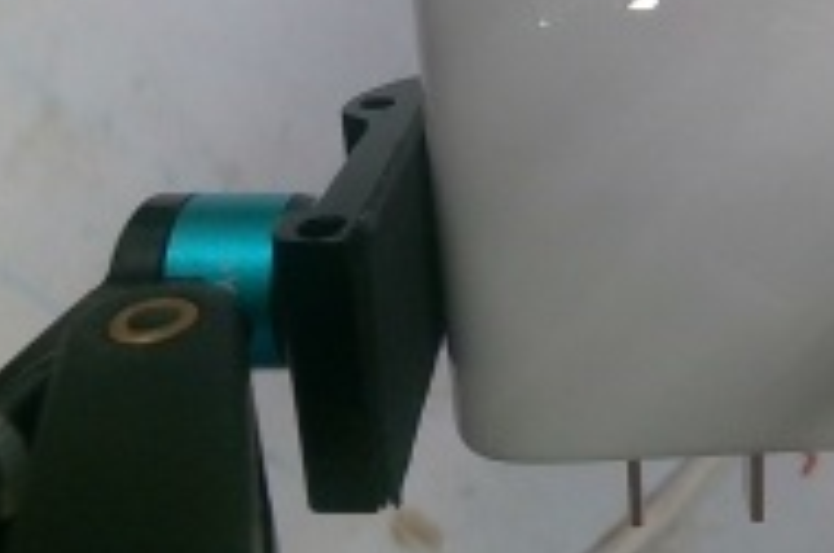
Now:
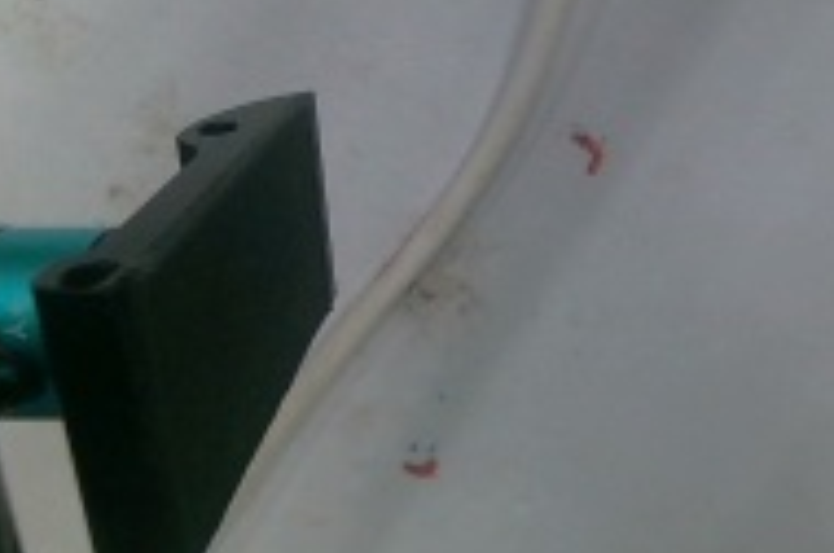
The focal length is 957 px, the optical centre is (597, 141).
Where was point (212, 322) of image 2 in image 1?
on the gripper
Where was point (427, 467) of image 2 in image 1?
out of view
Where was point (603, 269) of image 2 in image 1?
out of view
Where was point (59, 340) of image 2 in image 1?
on the gripper
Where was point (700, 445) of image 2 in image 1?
out of view
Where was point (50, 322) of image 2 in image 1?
on the gripper
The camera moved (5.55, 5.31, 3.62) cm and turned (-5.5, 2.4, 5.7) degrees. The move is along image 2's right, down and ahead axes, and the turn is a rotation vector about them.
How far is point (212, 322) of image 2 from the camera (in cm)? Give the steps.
In image 1: it moves with the camera, so can't triangulate
Depth ≈ 8.1 cm
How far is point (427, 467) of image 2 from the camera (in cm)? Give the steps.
In image 1: out of view, so can't triangulate
Depth ≈ 25.1 cm
